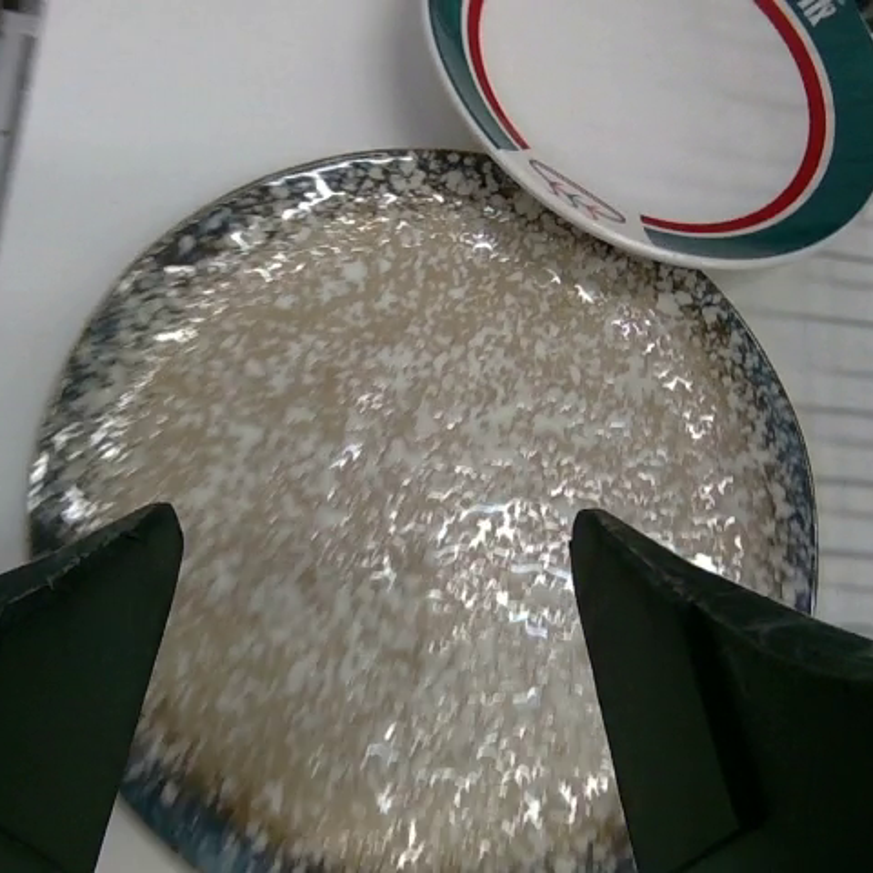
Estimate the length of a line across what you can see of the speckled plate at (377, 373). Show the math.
Physical size: about 27.5 cm
Edge pixels: (31, 511), (813, 511)
Size in the image = 813 - 31 = 782 px
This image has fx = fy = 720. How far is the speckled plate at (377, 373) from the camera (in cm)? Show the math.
Depth = focal length * physical size / size in the image = 720 * 27.5 / 782 = 25.3 cm
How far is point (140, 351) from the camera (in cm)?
24.9
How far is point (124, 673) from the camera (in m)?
0.121
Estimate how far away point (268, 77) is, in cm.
28.8
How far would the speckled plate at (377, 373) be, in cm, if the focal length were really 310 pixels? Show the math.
Depth = focal length * physical size / size in the image = 310 * 27.5 / 782 = 10.9 cm
